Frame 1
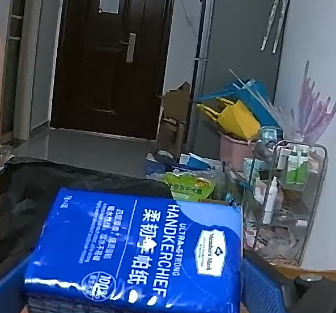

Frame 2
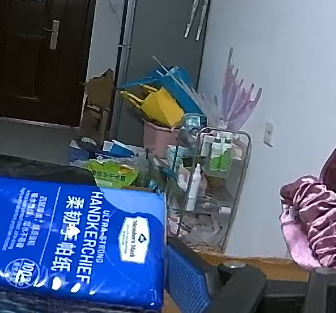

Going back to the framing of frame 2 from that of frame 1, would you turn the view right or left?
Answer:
Right.
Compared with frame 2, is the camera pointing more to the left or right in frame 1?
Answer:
Left.
